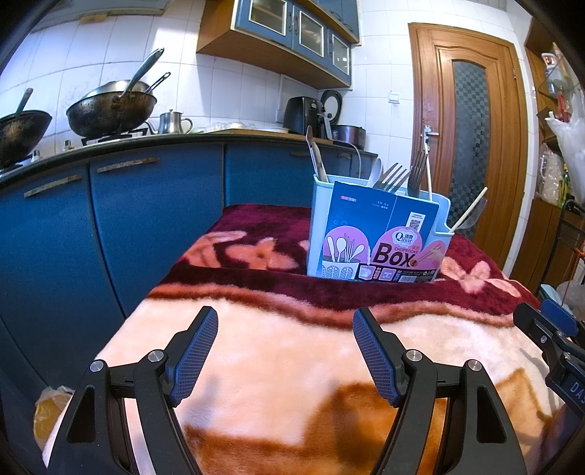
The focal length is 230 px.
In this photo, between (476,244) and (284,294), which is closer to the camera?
(284,294)

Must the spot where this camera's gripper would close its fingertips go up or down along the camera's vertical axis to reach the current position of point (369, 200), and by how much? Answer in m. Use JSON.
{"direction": "up", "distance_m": 0.084}

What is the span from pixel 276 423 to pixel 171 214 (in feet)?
1.79

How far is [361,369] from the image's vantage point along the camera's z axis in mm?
145

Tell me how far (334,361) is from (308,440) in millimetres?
68

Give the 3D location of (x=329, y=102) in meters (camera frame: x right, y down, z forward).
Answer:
(0.296, -1.045, 1.339)

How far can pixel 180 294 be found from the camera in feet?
0.71

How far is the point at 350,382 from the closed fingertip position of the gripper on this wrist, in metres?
0.07

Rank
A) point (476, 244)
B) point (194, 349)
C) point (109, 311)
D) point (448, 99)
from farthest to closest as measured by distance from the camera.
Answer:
point (476, 244) > point (448, 99) > point (109, 311) > point (194, 349)

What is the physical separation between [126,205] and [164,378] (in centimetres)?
50.7

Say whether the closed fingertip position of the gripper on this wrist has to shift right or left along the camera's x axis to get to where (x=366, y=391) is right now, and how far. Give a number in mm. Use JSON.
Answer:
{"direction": "right", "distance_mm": 54}

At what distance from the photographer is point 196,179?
0.55 metres

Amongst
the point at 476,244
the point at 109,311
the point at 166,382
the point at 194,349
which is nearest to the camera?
the point at 166,382

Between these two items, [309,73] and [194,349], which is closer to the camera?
[194,349]

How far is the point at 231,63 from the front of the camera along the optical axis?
2.983ft

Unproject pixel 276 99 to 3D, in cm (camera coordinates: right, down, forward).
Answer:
(-7.4, -98.7, 124.4)

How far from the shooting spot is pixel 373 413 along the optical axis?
109 millimetres

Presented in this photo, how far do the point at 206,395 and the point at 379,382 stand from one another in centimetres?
11.0

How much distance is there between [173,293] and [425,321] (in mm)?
264

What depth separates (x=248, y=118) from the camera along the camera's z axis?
115.4 centimetres

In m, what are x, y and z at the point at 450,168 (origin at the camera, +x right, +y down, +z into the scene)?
(1.052, -0.527, 1.111)

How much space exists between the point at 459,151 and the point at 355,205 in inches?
56.77

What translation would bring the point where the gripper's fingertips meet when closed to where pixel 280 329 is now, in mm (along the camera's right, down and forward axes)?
(-6, 32, 54)

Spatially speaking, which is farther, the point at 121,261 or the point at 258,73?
the point at 258,73

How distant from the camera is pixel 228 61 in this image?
888 mm

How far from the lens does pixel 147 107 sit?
479 mm

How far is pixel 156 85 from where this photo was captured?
430 mm
